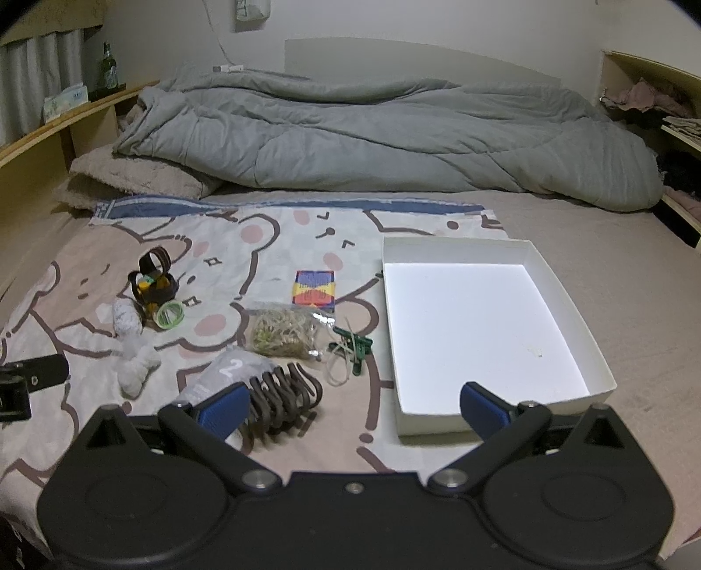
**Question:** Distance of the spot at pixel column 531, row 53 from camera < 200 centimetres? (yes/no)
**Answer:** Yes

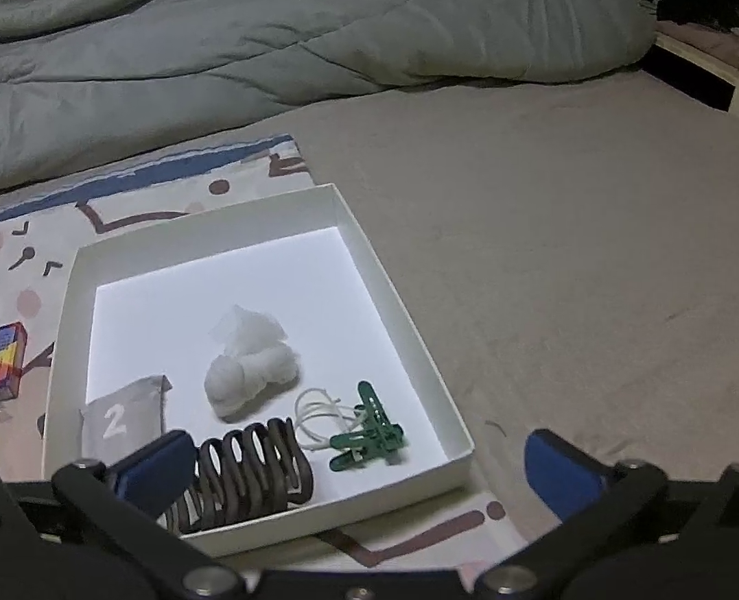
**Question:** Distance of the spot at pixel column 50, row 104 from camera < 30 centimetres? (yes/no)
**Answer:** No

